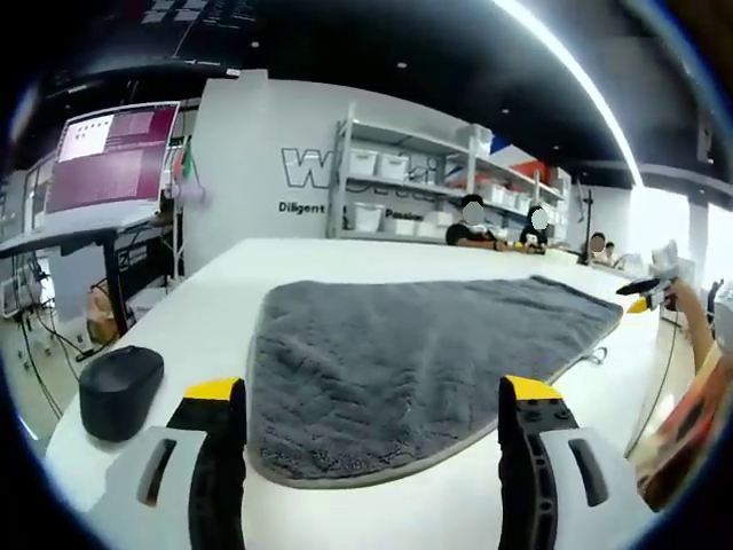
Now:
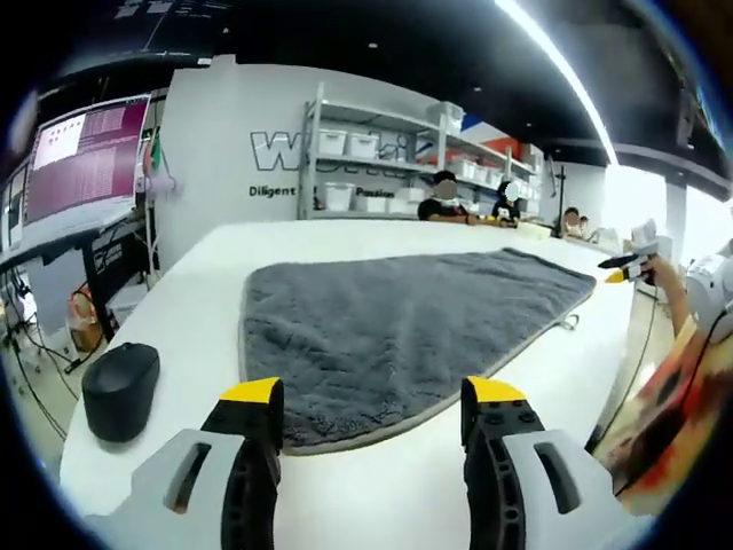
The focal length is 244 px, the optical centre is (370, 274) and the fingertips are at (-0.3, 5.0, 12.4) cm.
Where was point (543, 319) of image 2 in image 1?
[570, 352]
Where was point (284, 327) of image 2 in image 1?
[298, 349]
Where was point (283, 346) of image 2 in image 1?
[294, 369]
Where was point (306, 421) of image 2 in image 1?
[306, 454]
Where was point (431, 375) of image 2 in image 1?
[449, 413]
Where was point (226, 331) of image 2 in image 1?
[237, 347]
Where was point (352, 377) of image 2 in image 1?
[363, 410]
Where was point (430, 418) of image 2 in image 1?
[443, 460]
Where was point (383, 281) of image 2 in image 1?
[407, 307]
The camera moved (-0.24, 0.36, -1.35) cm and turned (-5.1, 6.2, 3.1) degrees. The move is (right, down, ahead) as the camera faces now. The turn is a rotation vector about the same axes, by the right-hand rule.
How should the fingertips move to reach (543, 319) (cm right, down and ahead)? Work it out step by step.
Same point in image 1: (570, 352)
Lens distortion: too large to triangulate
Estimated depth ≈ 25.8 cm
Right of the camera ≈ 22.8 cm
Down from the camera ≈ 5.9 cm
From the fingertips = (right, down, depth) - fingertips = (22.8, 5.9, 25.8) - (-0.3, 5.0, 12.4) = (23.1, 0.9, 13.4) cm
Would closing now pinch that exact spot? no
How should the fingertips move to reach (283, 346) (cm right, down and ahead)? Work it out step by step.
Same point in image 1: (294, 369)
Lens distortion: small
Without the rotation = (294, 369) rotated by (5.1, -6.2, -3.1) degrees = (272, 353)
Shift in x = 272 - 283 = -11 px
Pixels from centre = 272 - 370 = -98 px
Depth = (focal length * move right - pixels from centre * move ahead) / shift = (244 * (-0.24) - (-98) * (-1.35)) / (-11) = (-58.56 - 132.3) / (-11) = -190.86 / (-11) = 17.4 cm
Right of the camera ≈ -6.8 cm
Down from the camera ≈ 5.6 cm
From the fingertips = (right, down, depth) - fingertips = (-6.8, 5.6, 17.4) - (-0.3, 5.0, 12.4) = (-6.5, 0.6, 5.0) cm
Would closing now pinch that exact spot? no
